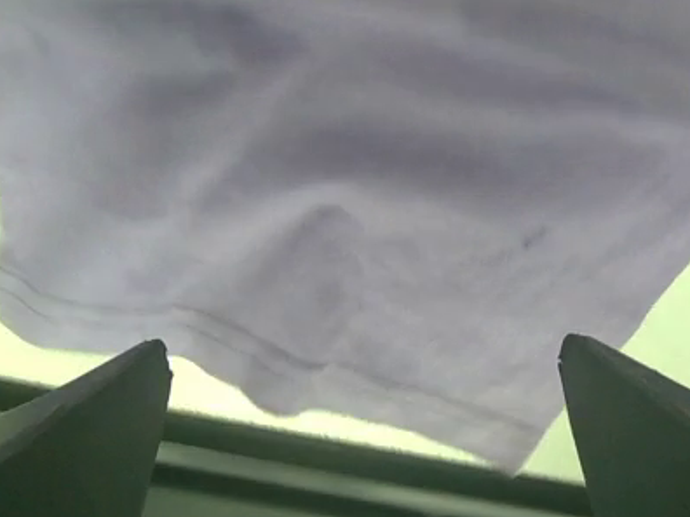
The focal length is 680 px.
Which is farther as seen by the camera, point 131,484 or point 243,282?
point 243,282

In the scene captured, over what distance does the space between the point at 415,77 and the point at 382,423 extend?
0.12 meters

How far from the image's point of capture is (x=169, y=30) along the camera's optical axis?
162 millimetres

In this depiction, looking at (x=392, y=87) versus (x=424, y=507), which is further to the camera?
(x=424, y=507)

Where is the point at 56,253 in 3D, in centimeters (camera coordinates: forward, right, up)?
(19.8, -8.3, 0.1)

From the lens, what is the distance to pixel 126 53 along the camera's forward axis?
165 millimetres

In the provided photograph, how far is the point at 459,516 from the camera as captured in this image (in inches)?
10.00

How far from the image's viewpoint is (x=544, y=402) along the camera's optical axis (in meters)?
0.22

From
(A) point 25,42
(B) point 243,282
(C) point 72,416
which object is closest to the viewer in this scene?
(C) point 72,416

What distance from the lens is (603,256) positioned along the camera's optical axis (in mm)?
190

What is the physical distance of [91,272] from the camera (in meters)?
0.20

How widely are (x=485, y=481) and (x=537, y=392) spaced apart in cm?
4.6

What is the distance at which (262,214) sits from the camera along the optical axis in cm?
18.8

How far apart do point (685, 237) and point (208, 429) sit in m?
0.16

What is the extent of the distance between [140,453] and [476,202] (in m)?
0.11

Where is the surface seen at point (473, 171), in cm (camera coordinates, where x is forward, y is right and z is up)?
(17.9, 3.4, 2.3)

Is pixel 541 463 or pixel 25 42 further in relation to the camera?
pixel 541 463

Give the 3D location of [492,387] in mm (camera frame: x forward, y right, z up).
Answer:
(218, 48, -42)

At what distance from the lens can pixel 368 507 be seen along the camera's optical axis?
0.826ft

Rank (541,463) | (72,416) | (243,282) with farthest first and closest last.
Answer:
1. (541,463)
2. (243,282)
3. (72,416)

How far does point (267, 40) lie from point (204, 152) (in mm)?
34

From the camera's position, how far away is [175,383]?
0.22 m

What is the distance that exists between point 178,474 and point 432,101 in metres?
0.16
